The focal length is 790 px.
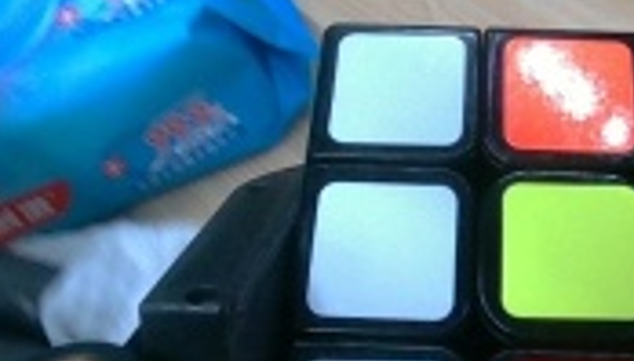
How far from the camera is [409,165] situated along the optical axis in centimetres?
8.8

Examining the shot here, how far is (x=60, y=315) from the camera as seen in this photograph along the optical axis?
143 millimetres

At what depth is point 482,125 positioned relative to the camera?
0.290ft

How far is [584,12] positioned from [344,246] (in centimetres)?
24.6

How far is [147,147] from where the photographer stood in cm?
25.5

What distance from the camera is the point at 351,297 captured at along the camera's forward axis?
82 millimetres

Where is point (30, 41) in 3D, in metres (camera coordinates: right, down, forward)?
(-0.080, -0.040, 0.247)

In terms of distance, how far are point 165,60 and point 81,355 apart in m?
0.174

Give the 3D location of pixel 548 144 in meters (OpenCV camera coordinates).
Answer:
(0.026, -0.004, 0.086)

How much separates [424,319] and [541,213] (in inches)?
0.67

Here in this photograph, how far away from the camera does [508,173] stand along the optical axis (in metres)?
0.086

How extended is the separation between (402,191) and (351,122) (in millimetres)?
11

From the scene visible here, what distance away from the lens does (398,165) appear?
3.50 inches

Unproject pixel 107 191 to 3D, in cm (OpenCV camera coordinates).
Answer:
(-6.2, 0.3, 25.7)

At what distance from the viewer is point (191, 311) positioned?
6.8 centimetres

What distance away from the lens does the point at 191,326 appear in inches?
2.69

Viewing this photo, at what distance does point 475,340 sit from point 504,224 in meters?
0.013
